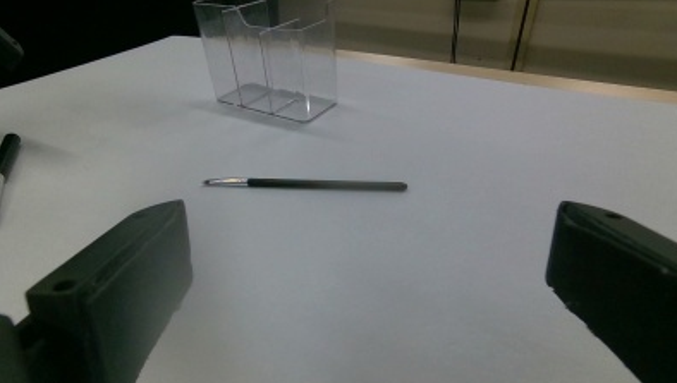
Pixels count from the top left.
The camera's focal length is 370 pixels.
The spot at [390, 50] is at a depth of 158.4 cm.
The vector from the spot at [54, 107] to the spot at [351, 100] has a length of 33.9 cm.
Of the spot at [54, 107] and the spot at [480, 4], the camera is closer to the spot at [54, 107].
